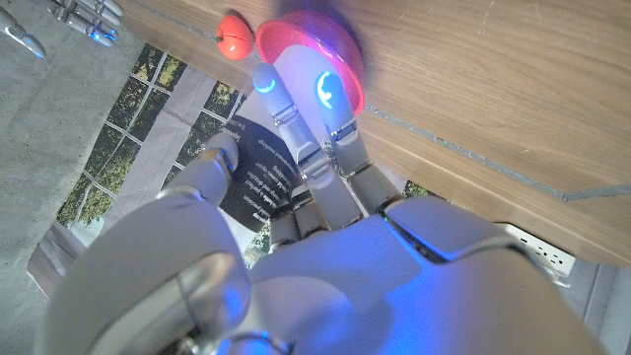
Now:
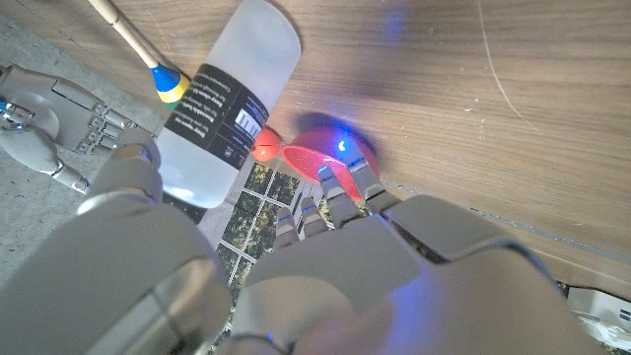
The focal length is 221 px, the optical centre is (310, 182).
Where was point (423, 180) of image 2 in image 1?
[401, 101]
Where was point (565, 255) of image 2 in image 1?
[498, 189]
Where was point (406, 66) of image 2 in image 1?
out of view
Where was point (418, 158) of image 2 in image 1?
[405, 66]
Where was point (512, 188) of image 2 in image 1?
[484, 108]
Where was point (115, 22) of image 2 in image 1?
out of view
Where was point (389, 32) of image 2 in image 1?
out of view
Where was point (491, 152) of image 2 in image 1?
[483, 55]
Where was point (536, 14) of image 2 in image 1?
out of view
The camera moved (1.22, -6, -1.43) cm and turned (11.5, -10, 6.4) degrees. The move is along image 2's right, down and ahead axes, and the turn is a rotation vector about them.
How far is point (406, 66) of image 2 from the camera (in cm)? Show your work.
Match in image 1: out of view, so can't triangulate
Depth by eye ≈ 16.4 cm
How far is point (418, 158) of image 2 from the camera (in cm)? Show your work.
Match in image 1: (405, 66)
Lens distortion: small, but non-square pixels can throw off triangulation
Depth by eye ≈ 27.5 cm
